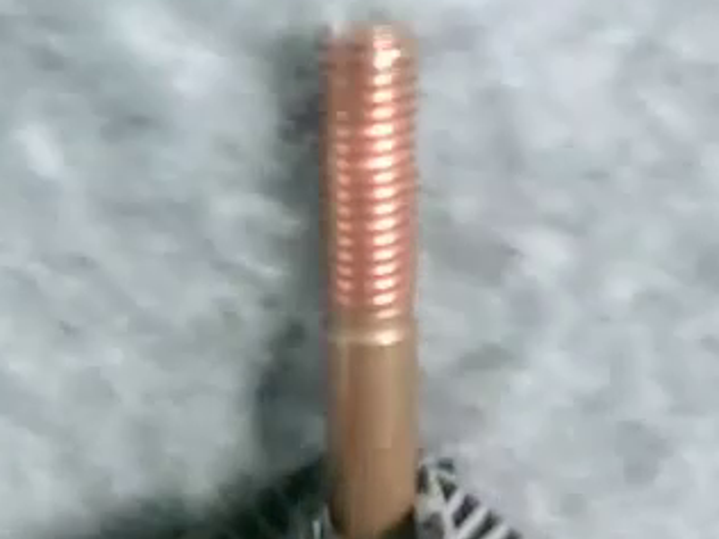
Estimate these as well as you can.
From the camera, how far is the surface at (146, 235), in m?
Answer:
0.125m
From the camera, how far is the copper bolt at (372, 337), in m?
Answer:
0.117m
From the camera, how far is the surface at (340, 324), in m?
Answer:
0.117m
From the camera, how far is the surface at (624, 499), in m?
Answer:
0.152m
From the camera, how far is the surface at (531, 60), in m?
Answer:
0.123m
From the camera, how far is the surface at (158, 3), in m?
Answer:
0.115m
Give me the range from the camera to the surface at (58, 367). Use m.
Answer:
0.131m
